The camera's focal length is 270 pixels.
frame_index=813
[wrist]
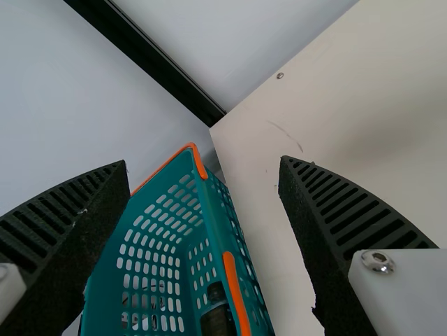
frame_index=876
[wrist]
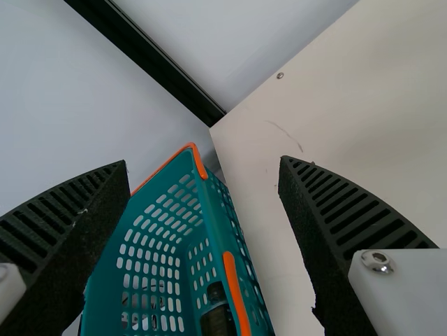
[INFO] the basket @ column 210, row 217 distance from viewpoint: 0.321m
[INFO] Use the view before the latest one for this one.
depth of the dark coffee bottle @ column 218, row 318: 0.407m
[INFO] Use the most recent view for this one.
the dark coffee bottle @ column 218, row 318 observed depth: 0.407m
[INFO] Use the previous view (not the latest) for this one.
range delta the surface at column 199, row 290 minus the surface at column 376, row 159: 0.241m
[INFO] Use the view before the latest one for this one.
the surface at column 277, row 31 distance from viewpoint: 0.493m
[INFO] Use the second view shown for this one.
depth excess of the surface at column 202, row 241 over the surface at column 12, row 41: 0.175m
